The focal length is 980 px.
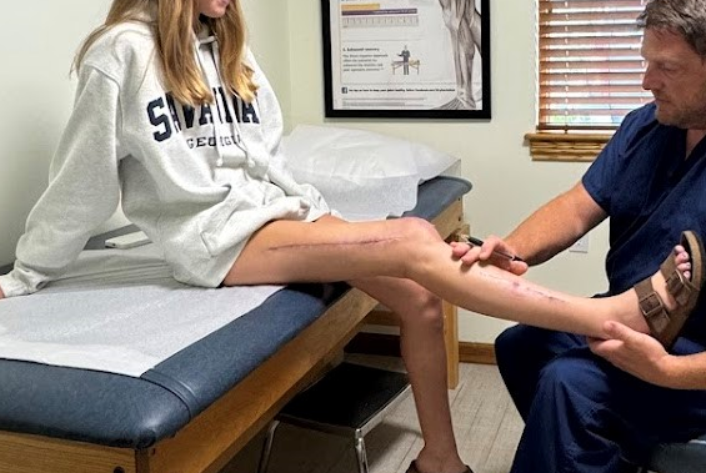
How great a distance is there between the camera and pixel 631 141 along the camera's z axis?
1880 mm

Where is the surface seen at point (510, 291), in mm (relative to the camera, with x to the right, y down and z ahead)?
(277, 97, 1704)

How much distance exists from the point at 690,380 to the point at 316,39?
2.24m

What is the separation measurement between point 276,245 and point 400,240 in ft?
0.77

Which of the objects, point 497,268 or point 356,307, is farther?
point 356,307

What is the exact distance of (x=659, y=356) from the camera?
147 centimetres

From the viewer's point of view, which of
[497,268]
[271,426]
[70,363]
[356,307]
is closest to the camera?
[70,363]

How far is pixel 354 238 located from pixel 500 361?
391 millimetres

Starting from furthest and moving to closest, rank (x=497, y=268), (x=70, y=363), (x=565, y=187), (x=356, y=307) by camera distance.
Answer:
(x=565, y=187)
(x=356, y=307)
(x=497, y=268)
(x=70, y=363)

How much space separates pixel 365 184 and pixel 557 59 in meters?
0.91

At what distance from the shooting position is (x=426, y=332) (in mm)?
2067

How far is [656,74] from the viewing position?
1626 mm

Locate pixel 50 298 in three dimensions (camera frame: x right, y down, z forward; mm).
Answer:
(-526, 110, 1768)

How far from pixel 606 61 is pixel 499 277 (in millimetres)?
1602

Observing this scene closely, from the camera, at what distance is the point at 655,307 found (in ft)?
5.11

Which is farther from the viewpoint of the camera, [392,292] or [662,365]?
[392,292]

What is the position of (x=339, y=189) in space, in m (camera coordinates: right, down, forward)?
(-0.03, -0.13, 2.65)

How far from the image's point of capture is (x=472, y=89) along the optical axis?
10.6ft

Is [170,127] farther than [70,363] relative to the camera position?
Yes

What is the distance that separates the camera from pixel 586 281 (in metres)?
3.20

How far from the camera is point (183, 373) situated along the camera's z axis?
1379mm

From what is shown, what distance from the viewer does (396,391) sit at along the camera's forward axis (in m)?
2.56

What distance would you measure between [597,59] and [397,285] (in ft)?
4.73
